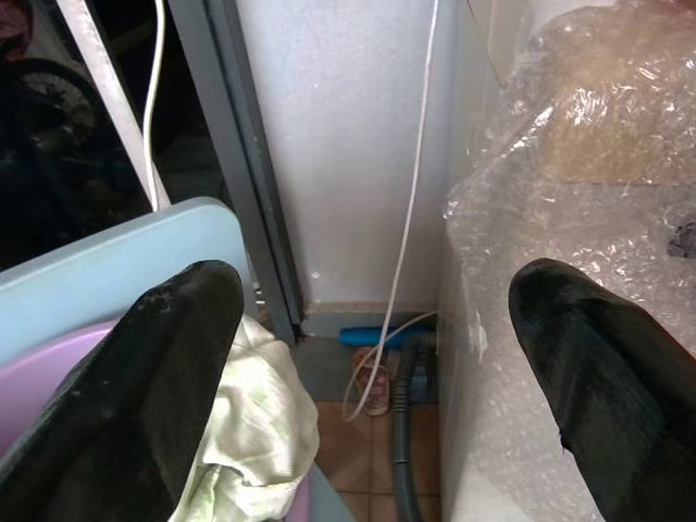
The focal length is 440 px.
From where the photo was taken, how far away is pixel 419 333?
3.280 feet

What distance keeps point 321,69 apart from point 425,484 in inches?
30.80

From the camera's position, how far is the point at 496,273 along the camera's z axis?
0.28 m

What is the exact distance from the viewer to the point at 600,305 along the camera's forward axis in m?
0.07

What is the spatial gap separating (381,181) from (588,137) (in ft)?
2.16

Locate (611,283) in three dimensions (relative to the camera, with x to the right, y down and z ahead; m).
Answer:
(0.133, 0.012, 0.224)

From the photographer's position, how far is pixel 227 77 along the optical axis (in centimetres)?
68.7

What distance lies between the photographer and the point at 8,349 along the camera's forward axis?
1.273ft

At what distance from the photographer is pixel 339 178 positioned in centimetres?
84.6

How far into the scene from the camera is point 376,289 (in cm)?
100.8

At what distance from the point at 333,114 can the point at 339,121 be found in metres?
0.02

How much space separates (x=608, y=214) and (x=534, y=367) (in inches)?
5.84

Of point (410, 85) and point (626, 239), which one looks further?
point (410, 85)

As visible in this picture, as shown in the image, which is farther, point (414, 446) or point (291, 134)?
point (414, 446)

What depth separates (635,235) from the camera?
20.9cm

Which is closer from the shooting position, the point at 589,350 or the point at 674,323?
the point at 589,350

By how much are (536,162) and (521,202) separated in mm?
24

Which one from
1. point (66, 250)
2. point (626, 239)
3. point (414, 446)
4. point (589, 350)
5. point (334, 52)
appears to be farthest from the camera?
point (414, 446)

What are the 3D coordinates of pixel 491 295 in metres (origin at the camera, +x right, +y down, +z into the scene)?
(0.092, 0.023, 0.292)

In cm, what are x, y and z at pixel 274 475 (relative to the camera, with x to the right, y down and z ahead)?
(-4.8, 13.4, 27.3)

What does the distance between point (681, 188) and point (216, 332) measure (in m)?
0.21

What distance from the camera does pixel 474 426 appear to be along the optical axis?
0.37m

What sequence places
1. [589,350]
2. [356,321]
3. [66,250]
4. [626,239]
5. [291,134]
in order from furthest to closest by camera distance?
[356,321], [291,134], [66,250], [626,239], [589,350]
